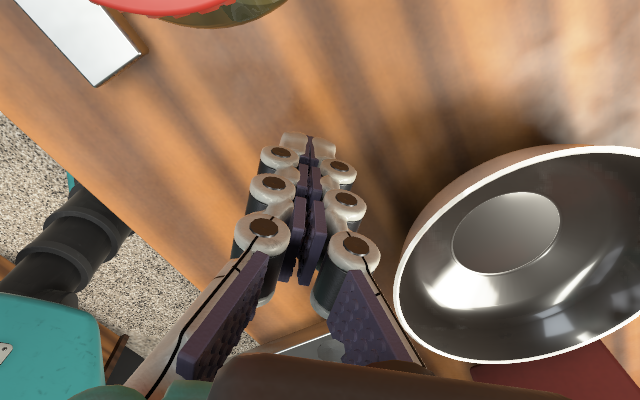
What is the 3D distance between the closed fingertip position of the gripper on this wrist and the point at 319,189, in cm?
3.2

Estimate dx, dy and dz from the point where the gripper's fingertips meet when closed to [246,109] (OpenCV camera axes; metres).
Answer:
(-0.036, -0.041, 0.052)

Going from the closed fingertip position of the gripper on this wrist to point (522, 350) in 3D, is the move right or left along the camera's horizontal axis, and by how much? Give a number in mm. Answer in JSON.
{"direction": "right", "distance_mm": 162}

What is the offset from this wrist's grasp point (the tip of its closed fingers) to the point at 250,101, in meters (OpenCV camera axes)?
(-0.033, -0.045, 0.049)

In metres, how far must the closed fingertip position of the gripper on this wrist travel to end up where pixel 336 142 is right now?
0.071

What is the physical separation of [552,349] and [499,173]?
0.174 m

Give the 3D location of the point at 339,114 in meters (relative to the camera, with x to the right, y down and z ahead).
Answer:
(0.012, -0.051, 0.204)

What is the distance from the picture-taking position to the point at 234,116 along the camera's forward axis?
20.3 cm

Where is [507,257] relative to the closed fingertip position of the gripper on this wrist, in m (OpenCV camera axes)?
(0.150, 0.055, 0.111)

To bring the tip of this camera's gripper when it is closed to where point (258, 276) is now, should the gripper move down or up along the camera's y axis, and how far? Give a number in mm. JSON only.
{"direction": "down", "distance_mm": 30}

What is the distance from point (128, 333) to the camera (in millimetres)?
1792

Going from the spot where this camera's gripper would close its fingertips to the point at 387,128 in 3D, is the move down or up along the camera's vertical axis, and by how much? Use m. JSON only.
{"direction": "up", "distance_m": 0.032}

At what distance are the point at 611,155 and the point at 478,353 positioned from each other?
0.165 metres

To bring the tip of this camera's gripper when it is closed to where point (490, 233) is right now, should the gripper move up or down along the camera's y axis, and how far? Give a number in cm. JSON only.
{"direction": "down", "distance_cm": 3.6}

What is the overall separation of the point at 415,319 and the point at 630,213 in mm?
155

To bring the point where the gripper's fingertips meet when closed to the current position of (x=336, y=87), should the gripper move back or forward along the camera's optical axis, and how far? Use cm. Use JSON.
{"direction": "forward", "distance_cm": 4.6}

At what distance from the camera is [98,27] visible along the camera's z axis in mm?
165

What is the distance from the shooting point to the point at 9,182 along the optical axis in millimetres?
1292

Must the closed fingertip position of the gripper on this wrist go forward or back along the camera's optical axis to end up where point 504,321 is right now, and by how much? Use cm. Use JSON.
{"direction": "forward", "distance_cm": 12.6}

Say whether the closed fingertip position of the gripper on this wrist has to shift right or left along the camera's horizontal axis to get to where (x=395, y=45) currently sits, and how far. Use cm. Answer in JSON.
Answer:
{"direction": "right", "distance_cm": 4.8}
